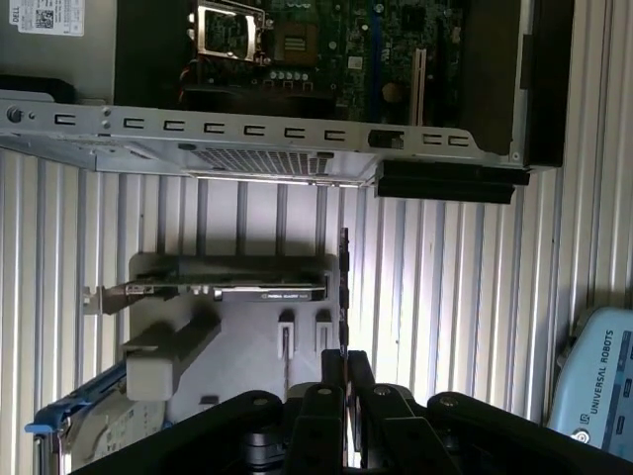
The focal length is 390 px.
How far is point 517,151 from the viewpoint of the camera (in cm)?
22.3

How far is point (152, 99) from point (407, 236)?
0.254m

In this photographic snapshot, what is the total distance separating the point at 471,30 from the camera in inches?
13.41

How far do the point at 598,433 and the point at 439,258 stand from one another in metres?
0.220

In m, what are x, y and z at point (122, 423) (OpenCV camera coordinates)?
(-0.151, 0.140, 0.300)

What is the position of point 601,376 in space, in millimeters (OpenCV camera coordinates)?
(268, 127, 363)

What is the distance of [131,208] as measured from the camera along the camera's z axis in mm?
382

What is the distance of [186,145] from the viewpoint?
22.6 cm

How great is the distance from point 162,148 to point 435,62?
0.267 m

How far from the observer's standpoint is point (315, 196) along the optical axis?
15.09 inches

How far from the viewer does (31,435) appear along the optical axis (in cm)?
39.0

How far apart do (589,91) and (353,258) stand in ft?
0.954

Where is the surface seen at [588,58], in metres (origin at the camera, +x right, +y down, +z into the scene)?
(0.271, -0.182, 0.385)

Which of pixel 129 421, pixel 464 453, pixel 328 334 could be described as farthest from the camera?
pixel 328 334

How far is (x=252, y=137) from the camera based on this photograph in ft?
0.700

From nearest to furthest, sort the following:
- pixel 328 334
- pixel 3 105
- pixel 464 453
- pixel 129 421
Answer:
pixel 464 453, pixel 3 105, pixel 129 421, pixel 328 334

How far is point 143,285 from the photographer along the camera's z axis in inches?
11.96

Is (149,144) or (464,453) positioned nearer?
(464,453)

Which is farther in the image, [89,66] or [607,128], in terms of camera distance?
[607,128]

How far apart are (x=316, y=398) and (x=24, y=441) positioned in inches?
17.07

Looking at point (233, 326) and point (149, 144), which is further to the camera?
point (233, 326)

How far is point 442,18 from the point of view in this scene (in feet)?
1.207

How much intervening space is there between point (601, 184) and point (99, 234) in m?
0.507
